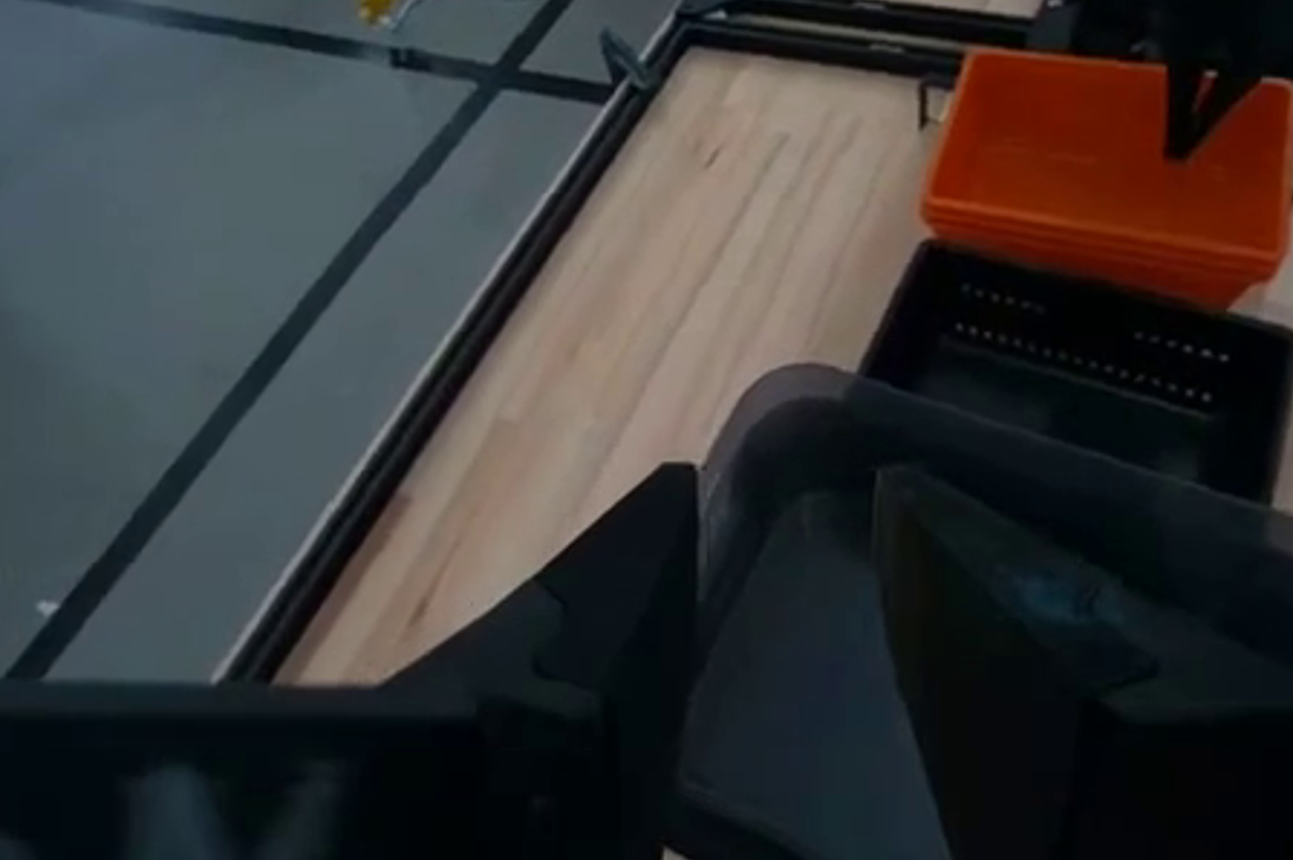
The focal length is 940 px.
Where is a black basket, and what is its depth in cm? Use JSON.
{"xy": [1089, 362], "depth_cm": 42.2}
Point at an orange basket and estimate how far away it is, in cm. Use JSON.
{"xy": [1057, 189], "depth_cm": 48.9}
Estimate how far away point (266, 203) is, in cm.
212.3
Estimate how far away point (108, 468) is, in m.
1.749
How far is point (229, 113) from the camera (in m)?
2.341
